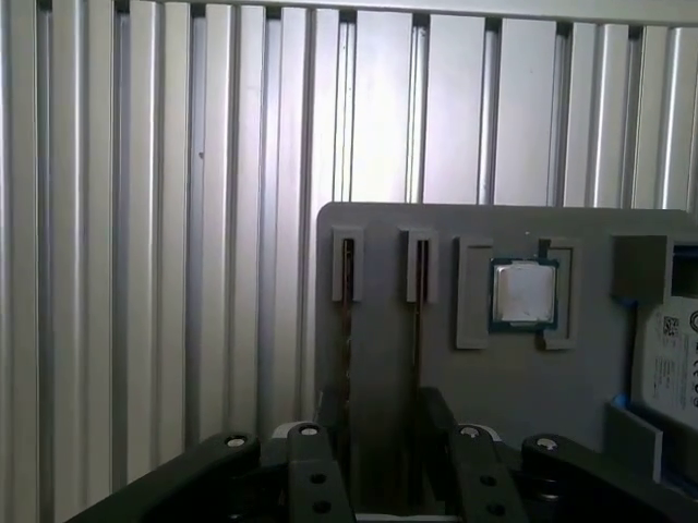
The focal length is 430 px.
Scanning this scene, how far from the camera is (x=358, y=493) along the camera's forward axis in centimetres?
23.2

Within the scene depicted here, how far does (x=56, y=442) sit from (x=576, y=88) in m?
0.35

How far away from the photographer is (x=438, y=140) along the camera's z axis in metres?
0.23

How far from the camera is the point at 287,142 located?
0.755ft

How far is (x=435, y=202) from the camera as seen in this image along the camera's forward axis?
233mm

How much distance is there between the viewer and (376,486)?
0.23m

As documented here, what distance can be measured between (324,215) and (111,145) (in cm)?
11.9

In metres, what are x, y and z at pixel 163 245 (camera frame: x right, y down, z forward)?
(-0.101, -0.011, 0.231)

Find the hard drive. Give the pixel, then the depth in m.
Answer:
(668, 365), 0.205 m

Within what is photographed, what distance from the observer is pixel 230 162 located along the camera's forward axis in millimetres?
231

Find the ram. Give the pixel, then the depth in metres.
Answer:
[417,316], 0.224 metres

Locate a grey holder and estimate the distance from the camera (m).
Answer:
(382, 229), 0.225 m

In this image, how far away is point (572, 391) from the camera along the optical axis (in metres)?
0.23

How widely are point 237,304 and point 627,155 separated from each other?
0.755 feet

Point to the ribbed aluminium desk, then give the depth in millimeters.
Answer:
[165,218], 231 millimeters

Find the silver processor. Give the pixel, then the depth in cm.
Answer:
(526, 292), 21.8 cm

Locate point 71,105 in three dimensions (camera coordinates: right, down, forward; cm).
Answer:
(-14.8, -8.6, 22.6)

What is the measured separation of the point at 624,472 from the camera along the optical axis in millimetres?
95

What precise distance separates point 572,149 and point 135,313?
25.4cm
